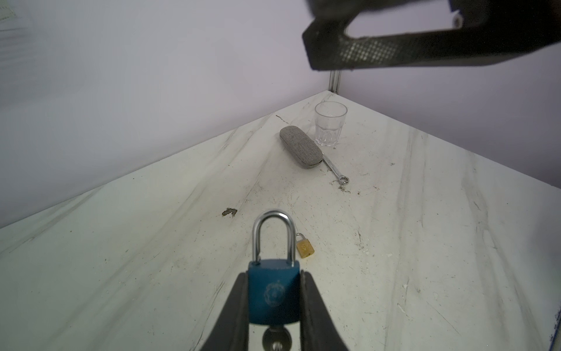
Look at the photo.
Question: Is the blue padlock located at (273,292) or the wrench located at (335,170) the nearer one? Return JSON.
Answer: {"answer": "blue padlock"}

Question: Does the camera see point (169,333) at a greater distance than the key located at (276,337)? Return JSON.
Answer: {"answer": true}

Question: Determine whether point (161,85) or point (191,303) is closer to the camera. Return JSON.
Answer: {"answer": "point (191,303)"}

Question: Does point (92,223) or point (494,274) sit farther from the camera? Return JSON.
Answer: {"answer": "point (92,223)"}

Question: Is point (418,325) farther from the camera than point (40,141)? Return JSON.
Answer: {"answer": false}

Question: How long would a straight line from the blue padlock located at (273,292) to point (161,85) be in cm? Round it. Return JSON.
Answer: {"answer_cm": 55}

